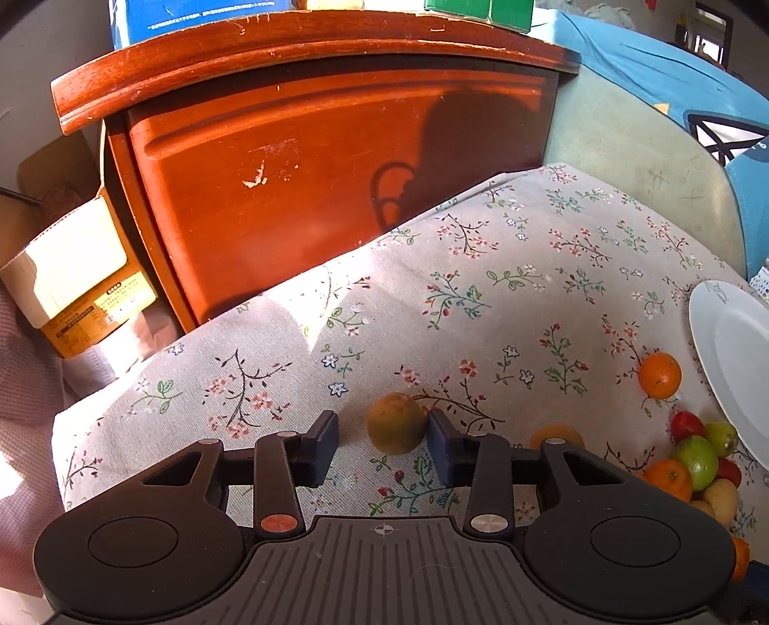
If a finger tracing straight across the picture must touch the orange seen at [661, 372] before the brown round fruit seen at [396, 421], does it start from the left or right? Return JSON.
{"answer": "right"}
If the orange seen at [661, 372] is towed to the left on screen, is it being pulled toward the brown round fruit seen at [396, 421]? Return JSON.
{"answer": "yes"}
